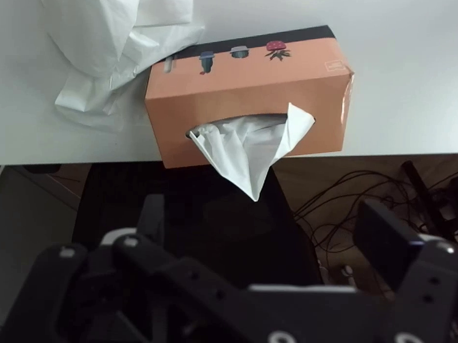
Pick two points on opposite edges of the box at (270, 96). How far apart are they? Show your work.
Physical span ≈ 23.2 cm
Endpoints: (148, 115), (351, 85)
Span in the image = √((351 - 148)² + (115 - 85)²) = 205 px
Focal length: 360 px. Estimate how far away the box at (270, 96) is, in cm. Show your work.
Depth = focal length · physical span / span in the image = 360 · 23.2 / 205 = 40.7 cm
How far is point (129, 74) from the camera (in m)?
0.473
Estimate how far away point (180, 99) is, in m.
0.411
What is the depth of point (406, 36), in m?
0.484
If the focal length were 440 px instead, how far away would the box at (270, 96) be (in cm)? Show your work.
Depth = focal length · physical span / span in the image = 440 · 23.2 / 205 = 49.8 cm
